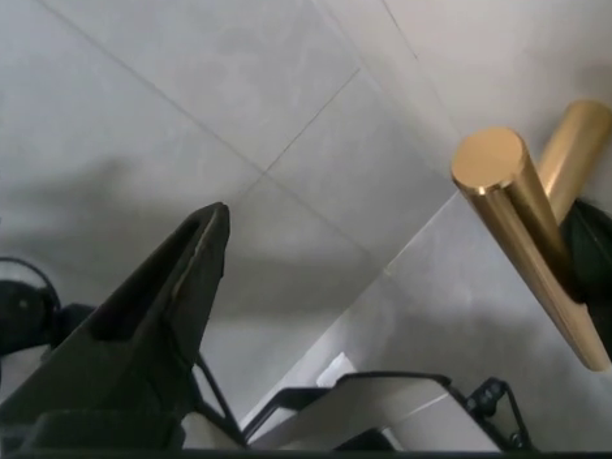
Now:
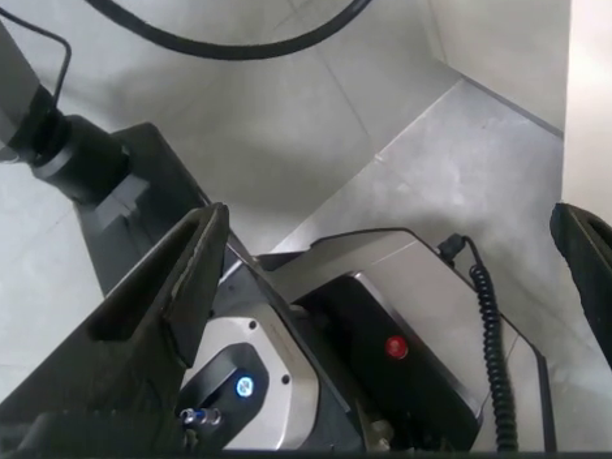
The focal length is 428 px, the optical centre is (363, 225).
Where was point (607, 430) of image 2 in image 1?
out of view
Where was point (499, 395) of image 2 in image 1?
out of view
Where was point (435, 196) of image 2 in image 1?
[481, 294]
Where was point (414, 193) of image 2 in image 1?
[458, 290]
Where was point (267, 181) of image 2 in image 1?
[299, 287]
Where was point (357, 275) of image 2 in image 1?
[384, 431]
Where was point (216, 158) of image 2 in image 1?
[242, 276]
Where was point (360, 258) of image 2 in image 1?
[387, 409]
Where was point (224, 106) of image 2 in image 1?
[243, 231]
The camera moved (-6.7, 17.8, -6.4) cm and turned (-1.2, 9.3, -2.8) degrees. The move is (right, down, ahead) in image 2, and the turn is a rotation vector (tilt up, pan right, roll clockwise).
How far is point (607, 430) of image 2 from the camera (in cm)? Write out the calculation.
Same point in image 1: out of view, so can't triangulate
Depth: about 60.4 cm
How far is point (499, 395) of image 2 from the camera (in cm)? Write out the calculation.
Same point in image 1: out of view, so can't triangulate
Depth: about 46.9 cm
